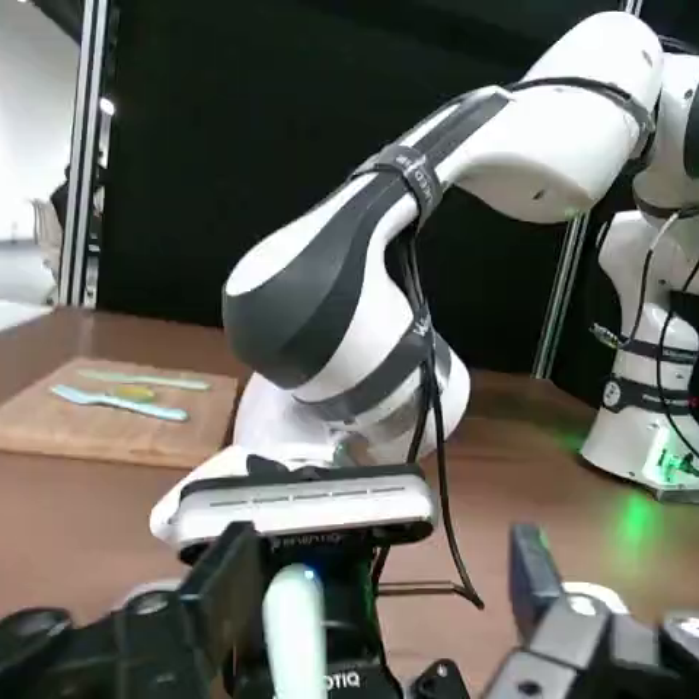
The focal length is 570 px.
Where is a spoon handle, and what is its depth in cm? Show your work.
Location: (293, 626)
Edge pixels: (266, 633), (325, 630)
Span in pixels = sqrt((325 - 266)^2 + (633 - 630)^2) = 59 px
Real span ≈ 2.2 cm
Distance from the camera = focal length * real span / span in pixels = 570 * 2.2 / 59 = 21.3 cm
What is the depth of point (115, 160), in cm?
106.3
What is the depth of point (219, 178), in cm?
110.5
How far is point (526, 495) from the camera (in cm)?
66.2
